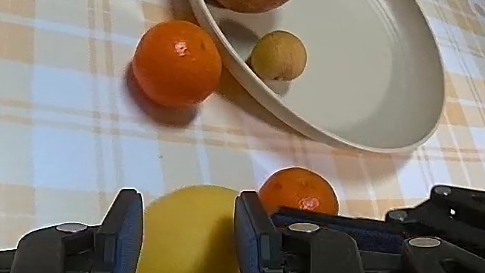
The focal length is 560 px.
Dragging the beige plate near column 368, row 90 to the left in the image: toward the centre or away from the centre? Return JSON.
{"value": "toward the centre"}
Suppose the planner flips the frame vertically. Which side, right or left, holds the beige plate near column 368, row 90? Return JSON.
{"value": "right"}
